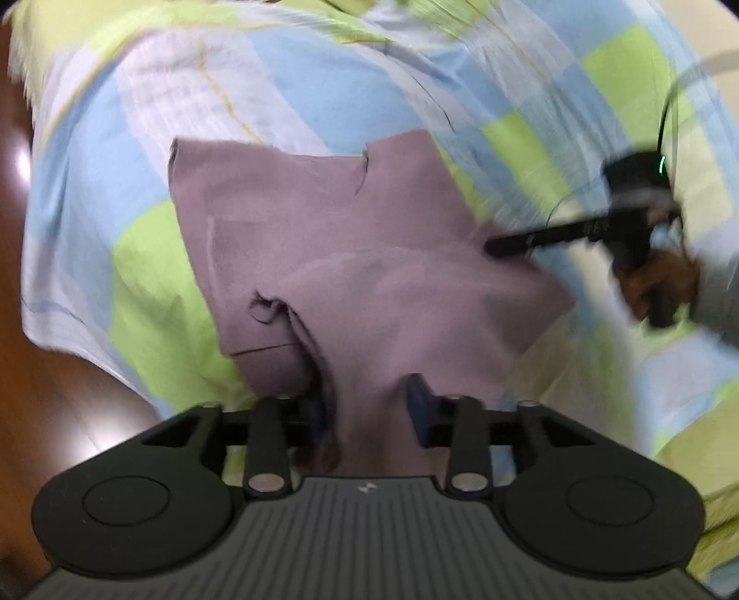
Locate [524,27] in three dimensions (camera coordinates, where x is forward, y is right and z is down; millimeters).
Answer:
(367, 238, -430)

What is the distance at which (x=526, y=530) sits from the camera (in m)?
0.043

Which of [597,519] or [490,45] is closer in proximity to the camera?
[597,519]

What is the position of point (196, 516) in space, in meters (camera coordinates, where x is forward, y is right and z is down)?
(0.045, -0.030, 0.036)

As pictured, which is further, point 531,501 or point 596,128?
point 596,128

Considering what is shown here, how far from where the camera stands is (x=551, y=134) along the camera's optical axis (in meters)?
0.444

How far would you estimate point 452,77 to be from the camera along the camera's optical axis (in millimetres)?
461

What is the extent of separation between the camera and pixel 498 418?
0.088 m

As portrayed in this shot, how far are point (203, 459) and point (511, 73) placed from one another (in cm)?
59.8

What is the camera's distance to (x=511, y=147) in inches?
18.73

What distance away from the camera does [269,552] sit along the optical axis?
4.1 centimetres

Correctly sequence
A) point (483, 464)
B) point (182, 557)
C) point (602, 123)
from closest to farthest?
point (182, 557) → point (483, 464) → point (602, 123)

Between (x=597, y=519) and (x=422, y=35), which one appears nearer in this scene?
(x=597, y=519)

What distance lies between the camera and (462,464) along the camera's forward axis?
6.6 cm

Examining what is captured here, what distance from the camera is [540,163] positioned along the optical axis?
475mm

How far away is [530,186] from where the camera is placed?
472 mm

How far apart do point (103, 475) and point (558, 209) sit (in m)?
0.592

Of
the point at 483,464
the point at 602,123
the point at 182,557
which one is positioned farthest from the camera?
the point at 602,123

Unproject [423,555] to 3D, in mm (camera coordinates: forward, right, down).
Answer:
(41, 8, 38)

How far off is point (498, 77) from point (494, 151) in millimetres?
144

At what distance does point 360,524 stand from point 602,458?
53mm
